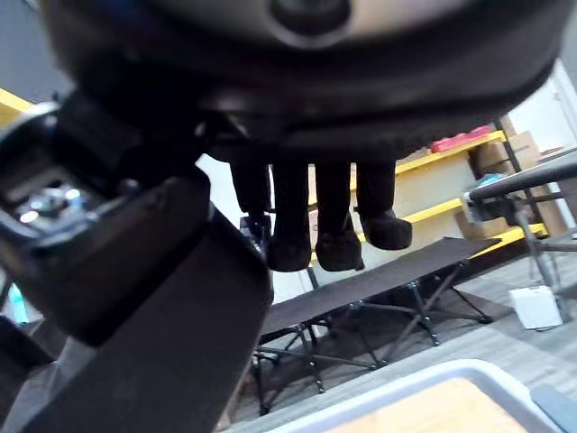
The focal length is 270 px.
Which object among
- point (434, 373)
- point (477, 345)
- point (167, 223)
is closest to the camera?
point (167, 223)

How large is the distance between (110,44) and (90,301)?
0.172ft

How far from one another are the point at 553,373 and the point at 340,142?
1.422 metres

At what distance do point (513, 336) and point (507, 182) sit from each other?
73.3 centimetres

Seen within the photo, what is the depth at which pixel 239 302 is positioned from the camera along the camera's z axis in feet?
0.279

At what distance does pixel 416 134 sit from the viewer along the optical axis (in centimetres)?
6.4

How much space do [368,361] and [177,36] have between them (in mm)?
1734

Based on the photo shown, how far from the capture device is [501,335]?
132.6cm

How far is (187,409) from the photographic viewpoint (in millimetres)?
86

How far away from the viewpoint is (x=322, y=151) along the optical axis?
0.068 meters

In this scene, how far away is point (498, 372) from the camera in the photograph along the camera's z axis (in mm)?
256

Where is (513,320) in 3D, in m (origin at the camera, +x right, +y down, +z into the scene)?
(1.146, 0.527, 1.412)

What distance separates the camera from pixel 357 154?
71mm

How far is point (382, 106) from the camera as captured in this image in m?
0.055

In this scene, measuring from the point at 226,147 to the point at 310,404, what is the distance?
1590mm

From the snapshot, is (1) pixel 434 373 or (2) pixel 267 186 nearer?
(2) pixel 267 186

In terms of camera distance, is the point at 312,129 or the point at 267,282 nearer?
the point at 312,129

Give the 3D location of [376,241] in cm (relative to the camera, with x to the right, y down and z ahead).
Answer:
(3.4, 0.9, 11.3)

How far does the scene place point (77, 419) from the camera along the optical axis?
74 millimetres

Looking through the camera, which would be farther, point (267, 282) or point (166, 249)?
point (267, 282)

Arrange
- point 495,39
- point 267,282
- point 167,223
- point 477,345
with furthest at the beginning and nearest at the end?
1. point 477,345
2. point 267,282
3. point 167,223
4. point 495,39

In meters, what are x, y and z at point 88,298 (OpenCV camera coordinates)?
(-0.046, 0.017, 0.060)

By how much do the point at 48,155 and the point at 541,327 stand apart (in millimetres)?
1721
